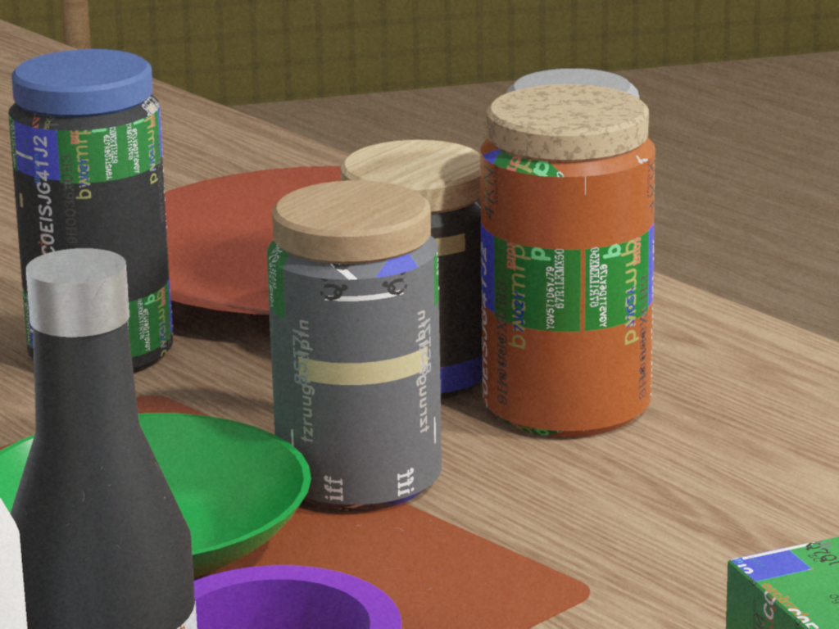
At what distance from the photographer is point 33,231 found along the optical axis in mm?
1287

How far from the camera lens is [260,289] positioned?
140.9cm

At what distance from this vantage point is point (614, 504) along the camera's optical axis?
1.172 meters

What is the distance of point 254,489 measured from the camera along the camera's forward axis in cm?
116.2

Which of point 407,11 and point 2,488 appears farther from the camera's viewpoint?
point 407,11

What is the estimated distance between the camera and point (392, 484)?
3.810 feet

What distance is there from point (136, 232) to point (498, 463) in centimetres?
21.6

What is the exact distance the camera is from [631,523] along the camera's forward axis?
115.4 centimetres

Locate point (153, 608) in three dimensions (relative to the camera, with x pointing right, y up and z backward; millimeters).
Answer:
(-82, -91, -825)

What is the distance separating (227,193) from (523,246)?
1.148ft

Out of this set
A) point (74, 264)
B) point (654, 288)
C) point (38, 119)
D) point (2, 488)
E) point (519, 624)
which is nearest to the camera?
point (74, 264)

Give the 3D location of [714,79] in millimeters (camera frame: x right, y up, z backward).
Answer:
(491, 391, -4457)

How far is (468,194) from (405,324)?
12.9 centimetres

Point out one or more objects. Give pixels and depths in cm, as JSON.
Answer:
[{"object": "bottle", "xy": [94, 465], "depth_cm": 81.2}]

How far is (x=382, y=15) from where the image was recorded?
4379mm

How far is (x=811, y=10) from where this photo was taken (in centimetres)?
456.0

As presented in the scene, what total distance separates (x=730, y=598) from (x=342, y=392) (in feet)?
0.902

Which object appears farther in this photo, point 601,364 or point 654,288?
point 654,288
